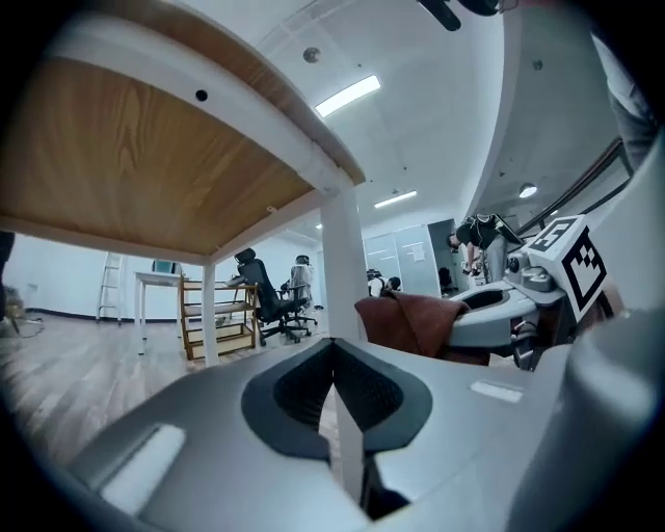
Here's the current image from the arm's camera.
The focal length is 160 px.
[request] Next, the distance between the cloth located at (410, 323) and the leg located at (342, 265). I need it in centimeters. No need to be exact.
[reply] around 12 centimeters
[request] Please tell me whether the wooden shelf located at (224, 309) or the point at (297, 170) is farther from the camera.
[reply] the wooden shelf located at (224, 309)
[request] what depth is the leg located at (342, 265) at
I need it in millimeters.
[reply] around 226 millimeters
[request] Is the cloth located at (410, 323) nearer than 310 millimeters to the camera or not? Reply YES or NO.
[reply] YES
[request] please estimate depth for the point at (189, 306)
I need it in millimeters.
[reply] around 1138 millimeters
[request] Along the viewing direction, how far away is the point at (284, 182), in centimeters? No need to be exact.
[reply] around 27 centimeters
